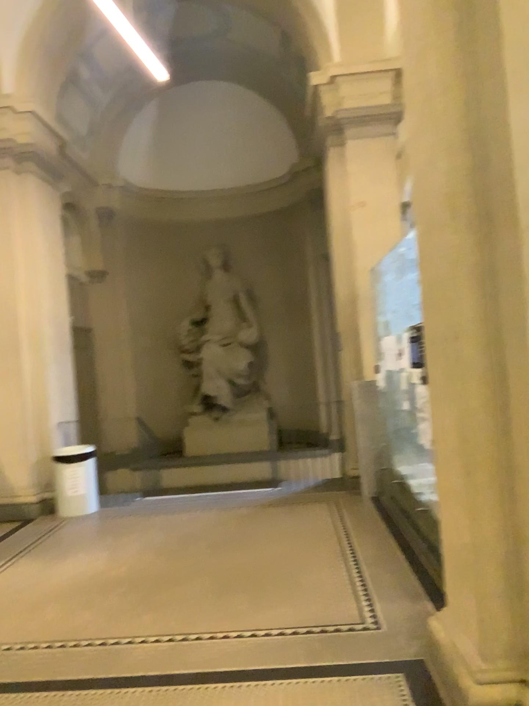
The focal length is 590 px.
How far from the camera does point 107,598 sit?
4.02m

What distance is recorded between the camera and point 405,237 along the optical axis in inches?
111

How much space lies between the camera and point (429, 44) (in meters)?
2.44

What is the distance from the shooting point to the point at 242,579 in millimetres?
4188

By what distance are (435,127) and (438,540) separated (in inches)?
69.5

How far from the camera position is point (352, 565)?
428 cm

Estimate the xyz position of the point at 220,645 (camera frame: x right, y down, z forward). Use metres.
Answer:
(-0.24, 1.67, 3.27)

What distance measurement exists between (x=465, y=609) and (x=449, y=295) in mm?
1300

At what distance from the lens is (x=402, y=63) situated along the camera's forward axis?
258 cm

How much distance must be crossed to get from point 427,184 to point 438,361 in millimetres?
745

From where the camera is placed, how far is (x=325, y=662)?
3.01 m

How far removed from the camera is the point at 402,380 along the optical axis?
13.5 ft

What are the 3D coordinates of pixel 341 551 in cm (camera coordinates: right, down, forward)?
(61, 161, 459)

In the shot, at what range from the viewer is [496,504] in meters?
2.37

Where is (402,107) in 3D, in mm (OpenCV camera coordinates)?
(629, -1074, 2662)

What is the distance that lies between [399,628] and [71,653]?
1839mm

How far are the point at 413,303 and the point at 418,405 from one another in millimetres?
1214

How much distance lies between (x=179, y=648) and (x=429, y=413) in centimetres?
199
